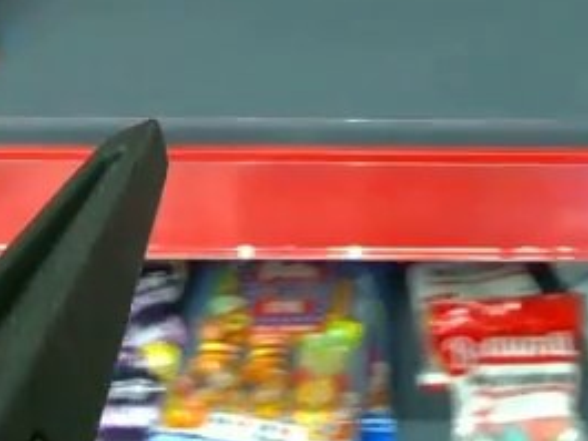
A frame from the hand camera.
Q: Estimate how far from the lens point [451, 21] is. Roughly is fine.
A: It's about 27 cm away.
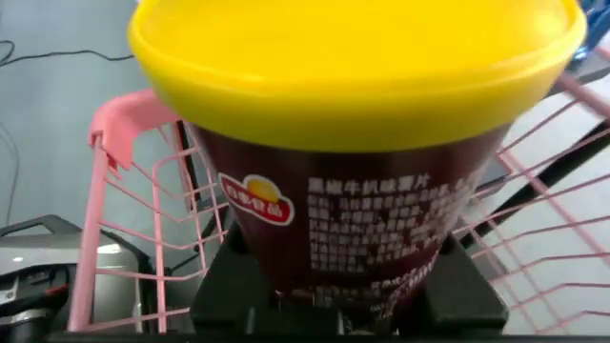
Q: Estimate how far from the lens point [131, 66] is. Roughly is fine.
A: It's about 120 cm away.
